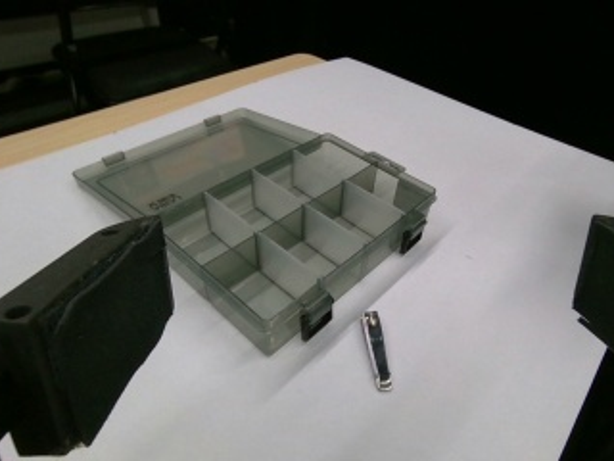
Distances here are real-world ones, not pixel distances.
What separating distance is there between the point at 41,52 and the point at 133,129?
132.3cm

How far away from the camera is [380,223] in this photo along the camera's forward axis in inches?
13.60

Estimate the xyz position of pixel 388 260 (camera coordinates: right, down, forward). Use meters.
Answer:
(0.069, 0.025, 0.343)

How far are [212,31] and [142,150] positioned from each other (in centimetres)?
104.5

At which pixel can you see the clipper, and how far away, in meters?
(378,350), 0.268 meters

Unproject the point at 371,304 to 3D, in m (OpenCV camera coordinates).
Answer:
(0.049, 0.055, 0.308)

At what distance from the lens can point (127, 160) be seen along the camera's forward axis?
0.416 m

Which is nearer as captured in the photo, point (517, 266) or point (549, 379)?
point (549, 379)

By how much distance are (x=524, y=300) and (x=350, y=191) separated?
0.166 m

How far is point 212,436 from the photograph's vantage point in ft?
0.770

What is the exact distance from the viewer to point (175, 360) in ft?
0.886

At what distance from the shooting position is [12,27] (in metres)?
1.401

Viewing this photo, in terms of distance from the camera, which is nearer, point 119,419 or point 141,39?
point 119,419

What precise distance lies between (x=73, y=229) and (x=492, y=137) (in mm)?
467

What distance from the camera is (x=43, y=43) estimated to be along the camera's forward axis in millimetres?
1472

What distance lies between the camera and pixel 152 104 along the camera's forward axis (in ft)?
1.800

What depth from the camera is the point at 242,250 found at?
29.9 cm

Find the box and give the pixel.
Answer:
(267,225)

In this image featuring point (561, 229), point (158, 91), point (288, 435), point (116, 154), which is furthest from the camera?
point (158, 91)
